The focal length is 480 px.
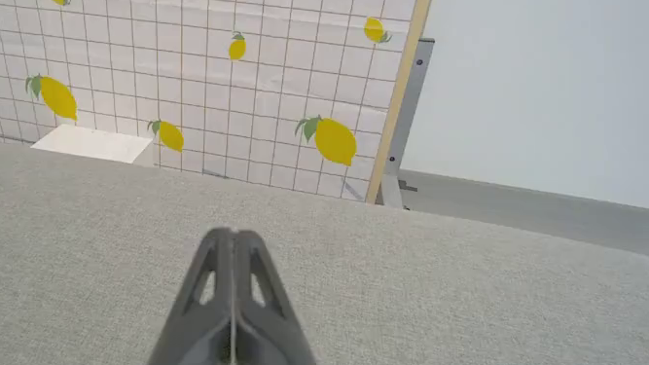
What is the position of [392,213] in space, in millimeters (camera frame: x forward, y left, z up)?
(460, -60, -29)

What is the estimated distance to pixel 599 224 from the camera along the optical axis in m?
1.205

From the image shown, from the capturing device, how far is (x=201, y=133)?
94.9 cm

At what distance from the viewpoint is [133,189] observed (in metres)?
0.407

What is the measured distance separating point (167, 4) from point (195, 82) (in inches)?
5.79

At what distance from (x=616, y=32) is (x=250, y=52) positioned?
67.1 centimetres

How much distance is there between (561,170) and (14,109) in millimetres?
1193

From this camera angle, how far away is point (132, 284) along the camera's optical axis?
302mm

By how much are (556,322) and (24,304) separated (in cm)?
35.3

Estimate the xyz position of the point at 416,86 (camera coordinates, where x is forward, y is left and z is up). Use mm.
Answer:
(1055, -184, 196)

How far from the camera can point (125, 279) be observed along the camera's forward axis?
0.304 m

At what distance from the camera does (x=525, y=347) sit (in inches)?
13.16

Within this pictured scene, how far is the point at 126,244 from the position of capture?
335mm

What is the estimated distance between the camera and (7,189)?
0.368m

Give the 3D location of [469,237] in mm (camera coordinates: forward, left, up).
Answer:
(450, -122, -47)

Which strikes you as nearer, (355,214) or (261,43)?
(355,214)

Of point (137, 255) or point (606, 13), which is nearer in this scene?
point (137, 255)

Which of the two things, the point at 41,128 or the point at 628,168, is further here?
the point at 628,168

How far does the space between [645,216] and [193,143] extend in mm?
982

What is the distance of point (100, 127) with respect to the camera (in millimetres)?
953

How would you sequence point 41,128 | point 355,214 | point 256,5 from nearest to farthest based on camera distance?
point 355,214 < point 256,5 < point 41,128

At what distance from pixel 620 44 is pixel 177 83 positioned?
0.824 metres

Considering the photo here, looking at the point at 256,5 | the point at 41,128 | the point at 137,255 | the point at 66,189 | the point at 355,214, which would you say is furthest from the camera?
the point at 41,128
